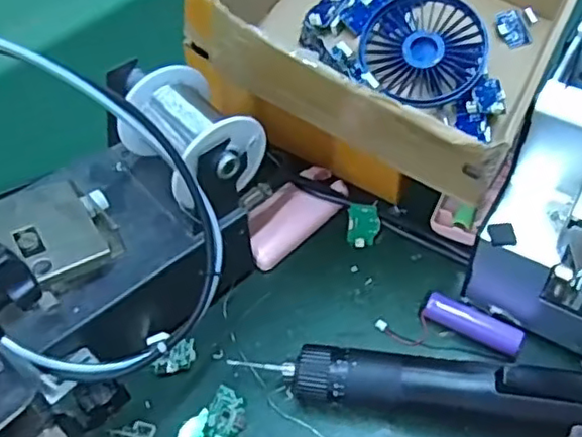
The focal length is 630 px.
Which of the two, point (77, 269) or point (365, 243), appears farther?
point (365, 243)

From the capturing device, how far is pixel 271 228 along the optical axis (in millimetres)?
470

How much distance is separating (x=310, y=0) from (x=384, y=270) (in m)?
0.205

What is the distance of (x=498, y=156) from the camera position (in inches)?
13.42

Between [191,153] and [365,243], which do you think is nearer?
[191,153]

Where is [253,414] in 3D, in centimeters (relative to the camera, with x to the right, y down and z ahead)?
(-2.2, 12.0, 40.3)

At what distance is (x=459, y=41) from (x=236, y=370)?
0.880ft

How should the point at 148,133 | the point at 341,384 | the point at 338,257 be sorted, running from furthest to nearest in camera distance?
the point at 338,257
the point at 341,384
the point at 148,133

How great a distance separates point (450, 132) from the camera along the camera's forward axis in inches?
13.20

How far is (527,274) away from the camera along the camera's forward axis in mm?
377

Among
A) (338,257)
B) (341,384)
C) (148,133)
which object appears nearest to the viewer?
(148,133)

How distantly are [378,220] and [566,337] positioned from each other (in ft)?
0.500

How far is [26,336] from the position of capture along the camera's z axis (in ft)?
1.190

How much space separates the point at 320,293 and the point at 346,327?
3.3 centimetres

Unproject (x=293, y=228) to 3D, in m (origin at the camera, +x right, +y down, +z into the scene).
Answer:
(0.003, 0.007, 0.470)

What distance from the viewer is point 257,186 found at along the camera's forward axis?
43.8cm

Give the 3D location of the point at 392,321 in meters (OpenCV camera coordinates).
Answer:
(0.071, 0.071, 0.435)

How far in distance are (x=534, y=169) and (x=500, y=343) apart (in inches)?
4.61

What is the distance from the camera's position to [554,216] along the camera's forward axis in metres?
0.378

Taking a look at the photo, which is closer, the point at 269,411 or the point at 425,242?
the point at 269,411

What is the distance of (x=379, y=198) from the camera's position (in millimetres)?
496

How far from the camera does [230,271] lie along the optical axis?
0.431 metres

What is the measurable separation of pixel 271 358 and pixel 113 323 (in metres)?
0.102
